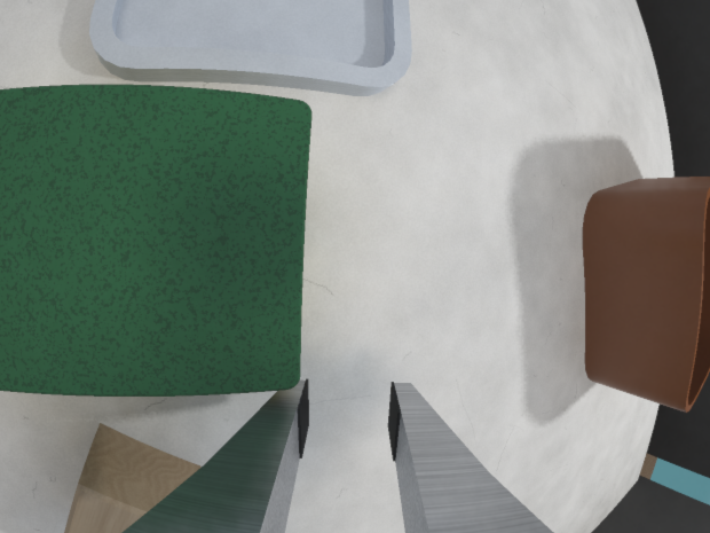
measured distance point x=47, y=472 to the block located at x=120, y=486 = 2.1 inches
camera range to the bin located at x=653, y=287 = 6.4 inches
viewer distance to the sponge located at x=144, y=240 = 2.8 inches
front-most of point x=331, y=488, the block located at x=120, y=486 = The block located at x=120, y=486
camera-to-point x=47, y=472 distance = 3.5 inches
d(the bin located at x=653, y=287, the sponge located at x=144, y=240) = 9.2 inches
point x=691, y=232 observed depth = 5.3 inches
